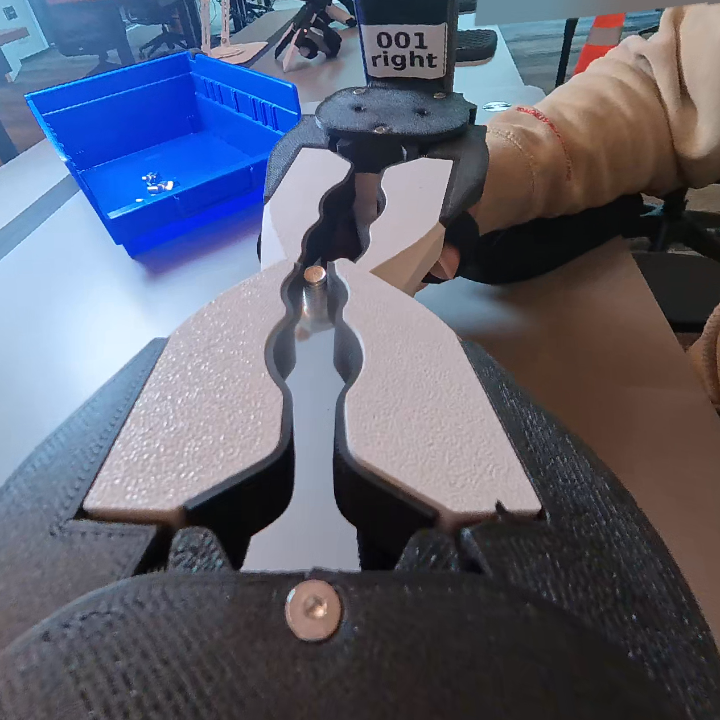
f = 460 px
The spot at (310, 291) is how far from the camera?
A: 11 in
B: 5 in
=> B
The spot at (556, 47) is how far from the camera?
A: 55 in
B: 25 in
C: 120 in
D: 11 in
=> C
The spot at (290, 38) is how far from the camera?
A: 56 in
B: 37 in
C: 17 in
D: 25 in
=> B
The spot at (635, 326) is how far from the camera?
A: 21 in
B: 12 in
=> B
